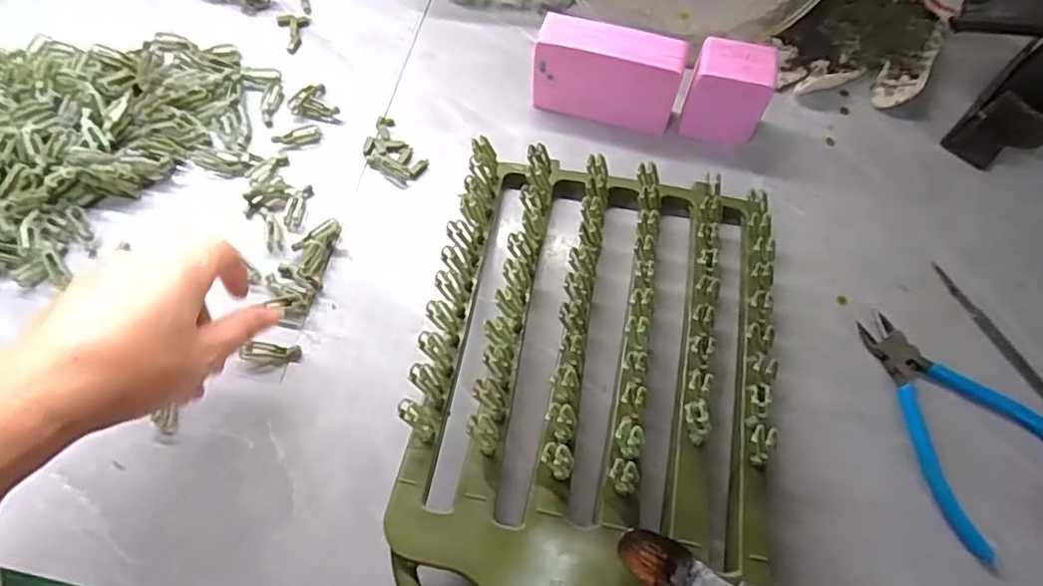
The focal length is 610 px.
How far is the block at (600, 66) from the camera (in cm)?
47.1
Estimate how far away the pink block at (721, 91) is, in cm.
45.7
